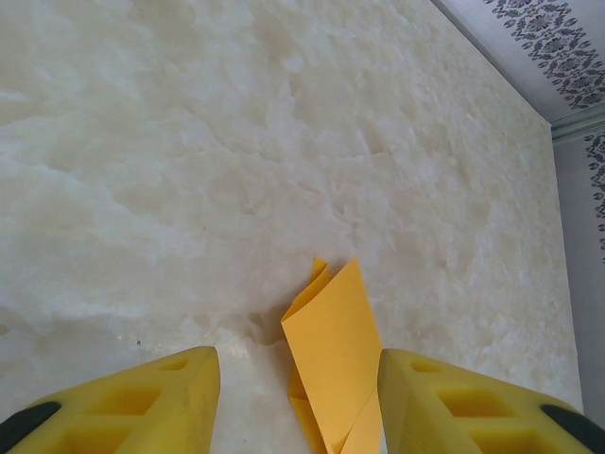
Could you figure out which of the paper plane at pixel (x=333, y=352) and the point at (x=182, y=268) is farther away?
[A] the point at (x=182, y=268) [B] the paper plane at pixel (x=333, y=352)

[B] the paper plane at pixel (x=333, y=352)

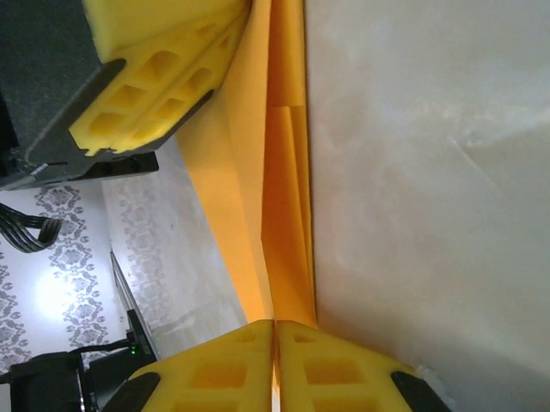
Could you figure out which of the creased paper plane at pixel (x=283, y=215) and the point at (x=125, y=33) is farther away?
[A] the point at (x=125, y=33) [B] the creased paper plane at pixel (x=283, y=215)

[B] the creased paper plane at pixel (x=283, y=215)

